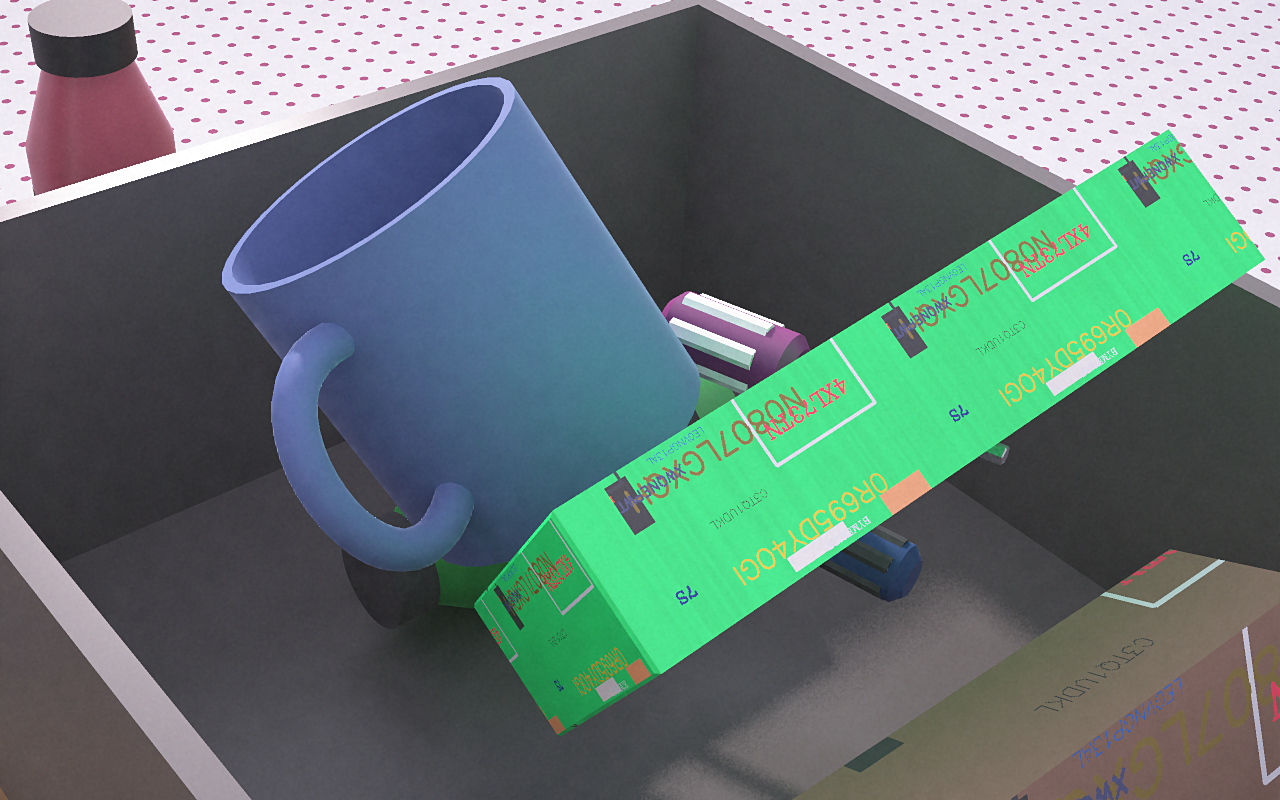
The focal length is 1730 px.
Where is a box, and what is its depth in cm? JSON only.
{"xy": [855, 431], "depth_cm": 33.8}
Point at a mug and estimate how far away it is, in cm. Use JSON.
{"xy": [455, 332], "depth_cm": 38.8}
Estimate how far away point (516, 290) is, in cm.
39.1
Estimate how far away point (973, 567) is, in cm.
53.2
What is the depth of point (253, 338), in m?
0.523
